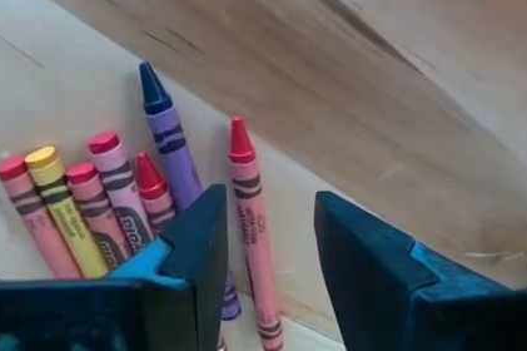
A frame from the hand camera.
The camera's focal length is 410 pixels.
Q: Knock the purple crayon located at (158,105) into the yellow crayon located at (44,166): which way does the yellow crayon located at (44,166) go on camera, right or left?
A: left
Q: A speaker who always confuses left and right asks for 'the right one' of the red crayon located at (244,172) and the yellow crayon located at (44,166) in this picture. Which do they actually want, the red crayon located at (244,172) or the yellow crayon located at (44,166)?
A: the yellow crayon
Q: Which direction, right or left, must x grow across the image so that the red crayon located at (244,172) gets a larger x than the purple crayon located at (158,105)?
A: right
